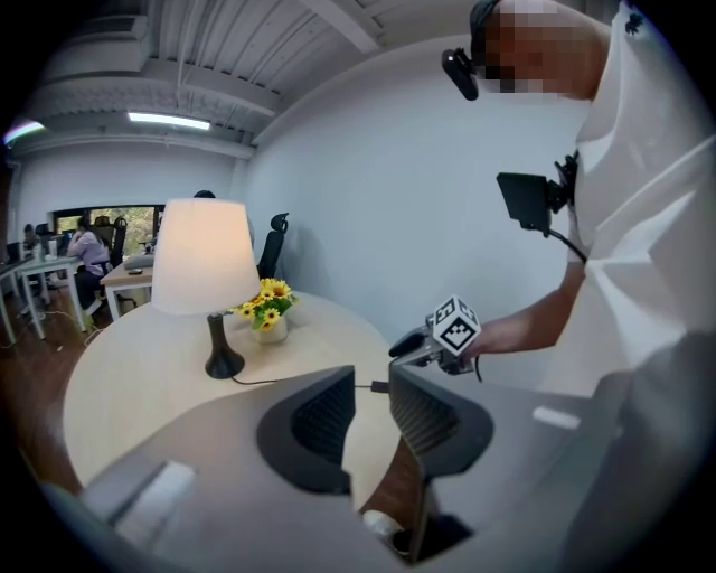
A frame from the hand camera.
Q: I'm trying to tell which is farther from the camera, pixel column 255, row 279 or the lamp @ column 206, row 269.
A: pixel column 255, row 279
